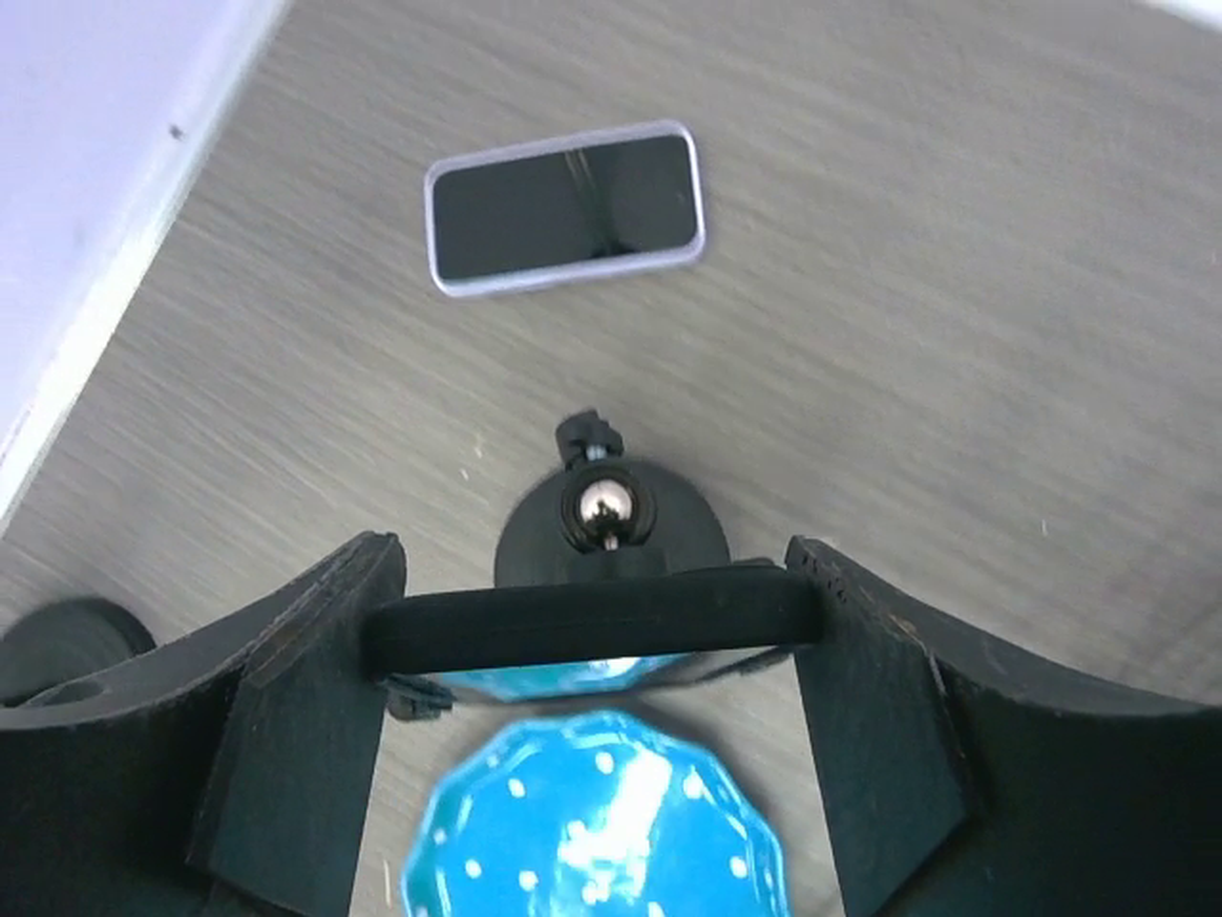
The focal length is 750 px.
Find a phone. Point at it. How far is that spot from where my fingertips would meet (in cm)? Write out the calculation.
Where the fingertips would meet: pixel (595, 554), depth: about 14.9 cm
Phone: pixel (568, 207), depth: about 40.7 cm
Forward = object depth - fingertip depth = 40.7 - 14.9 = 25.8 cm
Right of the fingertips: about -2.1 cm
Down from the fingertips: about -15.7 cm
Distance = sqrt(forward^2 + right^2 + down^2) = sqrt(25.8^2 + (-2.1)^2 + (-15.7)^2) = 30.3 cm
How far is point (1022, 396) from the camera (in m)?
0.376
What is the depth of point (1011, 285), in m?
0.380
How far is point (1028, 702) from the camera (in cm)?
6.7
